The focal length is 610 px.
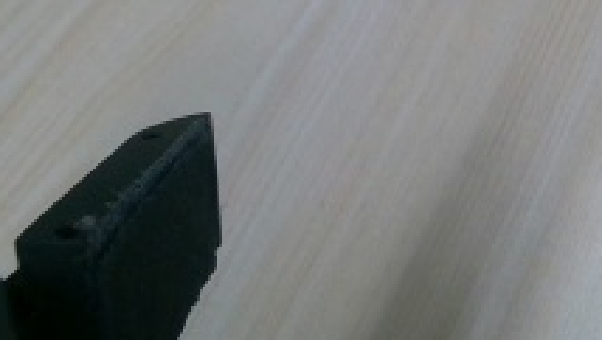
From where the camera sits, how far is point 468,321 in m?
0.159

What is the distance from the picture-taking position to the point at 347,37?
185 mm

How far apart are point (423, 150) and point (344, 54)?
0.126ft

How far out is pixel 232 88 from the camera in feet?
0.606

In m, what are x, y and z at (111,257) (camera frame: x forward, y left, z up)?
(0.070, 0.020, -0.009)

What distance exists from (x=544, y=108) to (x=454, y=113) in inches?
1.07

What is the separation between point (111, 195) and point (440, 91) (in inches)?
4.83

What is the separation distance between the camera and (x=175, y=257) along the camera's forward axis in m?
0.084

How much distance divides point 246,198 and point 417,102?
0.056m

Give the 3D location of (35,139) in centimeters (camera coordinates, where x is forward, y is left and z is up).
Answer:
(18.7, 7.4, 0.9)

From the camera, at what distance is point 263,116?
181 mm

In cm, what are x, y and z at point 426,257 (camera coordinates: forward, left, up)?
(16.4, -3.4, -2.4)

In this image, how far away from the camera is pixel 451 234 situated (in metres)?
0.165

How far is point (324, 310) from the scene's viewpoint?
164 mm

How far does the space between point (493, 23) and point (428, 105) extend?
35 millimetres

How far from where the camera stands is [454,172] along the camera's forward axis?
17.0 centimetres

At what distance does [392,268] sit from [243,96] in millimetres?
66

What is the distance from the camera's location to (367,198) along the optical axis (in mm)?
171
